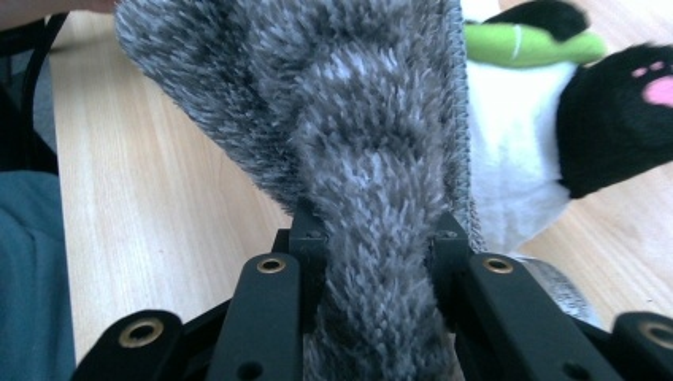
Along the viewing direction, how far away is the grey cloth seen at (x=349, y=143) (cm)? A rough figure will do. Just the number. 8
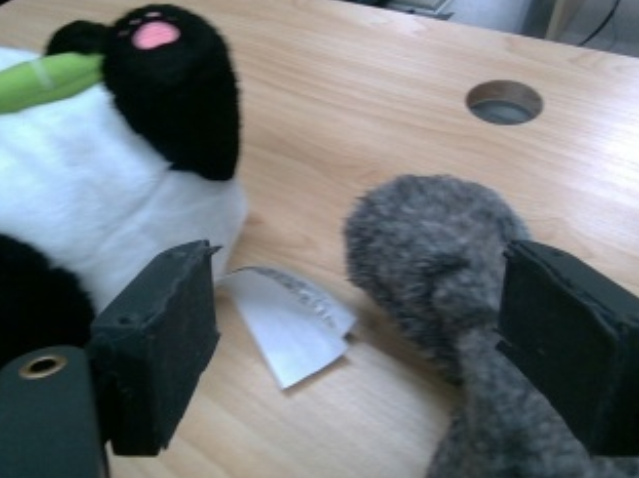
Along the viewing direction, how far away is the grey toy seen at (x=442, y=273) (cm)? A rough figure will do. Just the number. 17
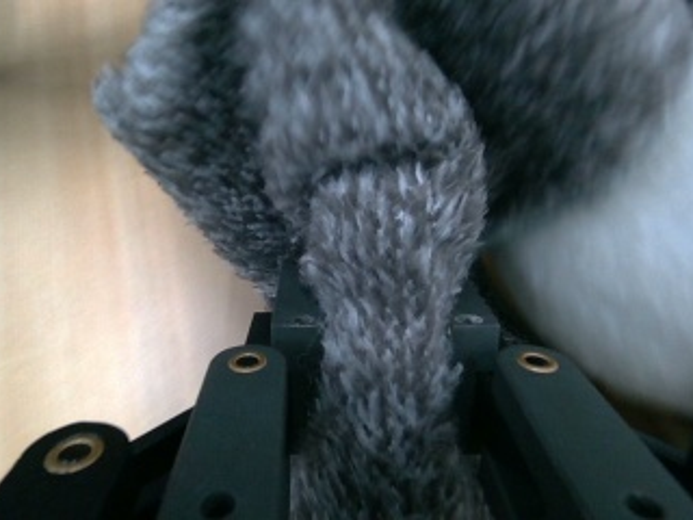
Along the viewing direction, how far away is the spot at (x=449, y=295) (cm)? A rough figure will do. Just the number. 8
